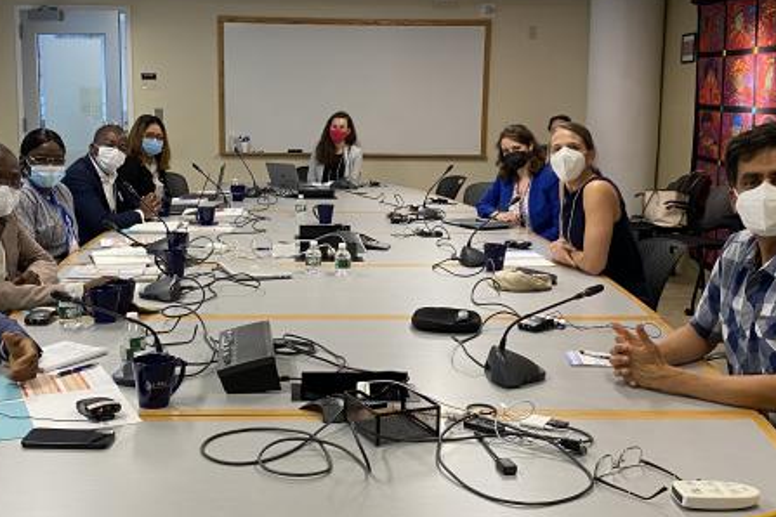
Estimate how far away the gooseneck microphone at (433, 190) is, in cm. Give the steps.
Edges: (451, 163), (419, 218)
Actual size across the view ≈ 37.2 cm
Size in the image = sqrt((451 - 419)^2 + (218 - 163)^2) = 64 px
Focal length ≈ 880 px
Distance = focal length * actual size / size in the image = 880 * 37.2 / 64 = 511.5 cm
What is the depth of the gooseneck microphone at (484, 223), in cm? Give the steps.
Edges: (456, 224), (519, 224)
Actual size across the view ≈ 25.4 cm
Size in the image = 519 - 456 = 63 px
Distance = focal length * actual size / size in the image = 880 * 25.4 / 63 = 354.8 cm
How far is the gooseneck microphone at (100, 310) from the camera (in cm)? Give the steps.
Edges: (52, 292), (163, 349)
Actual size across the view ≈ 36.3 cm
Size in the image = sqrt((163 - 52)^2 + (349 - 292)^2) = 125 px
Distance = focal length * actual size / size in the image = 880 * 36.3 / 125 = 255.6 cm
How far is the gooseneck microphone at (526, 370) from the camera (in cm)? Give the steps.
Edges: (589, 285), (522, 388)
Actual size across the view ≈ 29.0 cm
Size in the image = sqrt((589 - 522)^2 + (388 - 285)^2) = 123 px
Distance = focal length * actual size / size in the image = 880 * 29.0 / 123 = 207.5 cm
